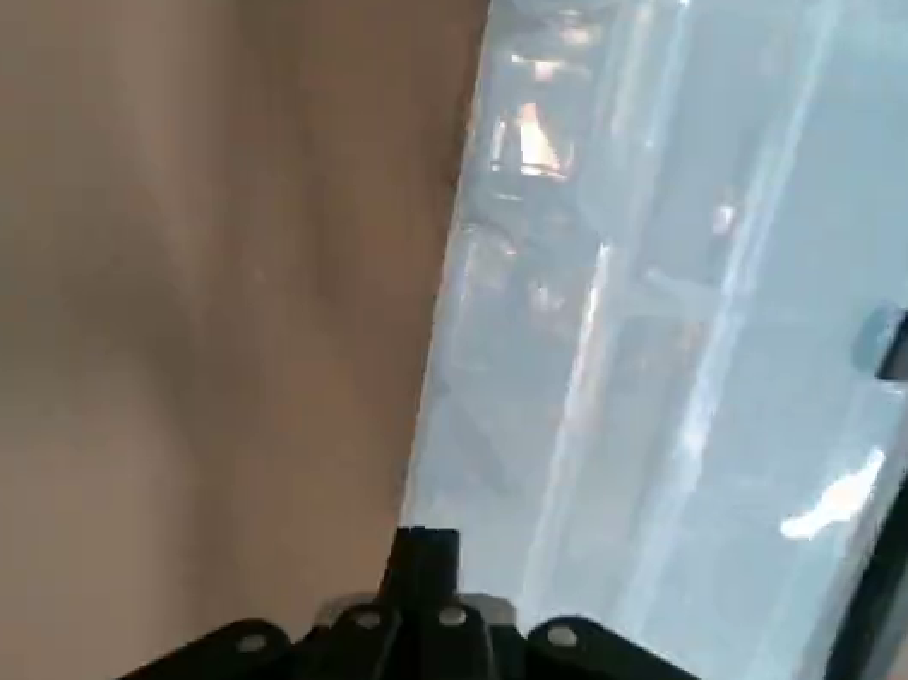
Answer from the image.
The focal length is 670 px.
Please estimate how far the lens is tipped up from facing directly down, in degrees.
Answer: 29 deg.
